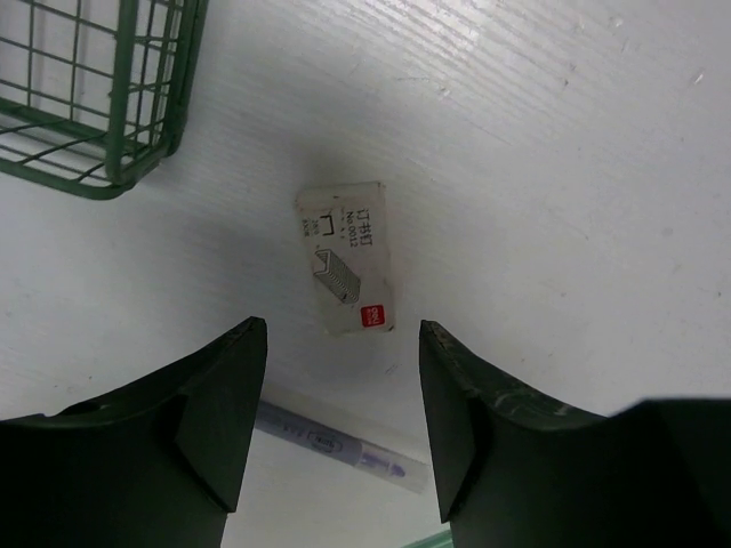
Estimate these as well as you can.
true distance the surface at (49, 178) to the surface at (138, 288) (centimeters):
7.6
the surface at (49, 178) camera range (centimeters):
10.8
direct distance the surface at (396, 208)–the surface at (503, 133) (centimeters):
4.5
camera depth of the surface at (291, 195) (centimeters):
16.2
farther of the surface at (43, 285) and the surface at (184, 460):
surface at (43, 285)
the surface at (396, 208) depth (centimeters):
16.5
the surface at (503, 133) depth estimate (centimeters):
15.4
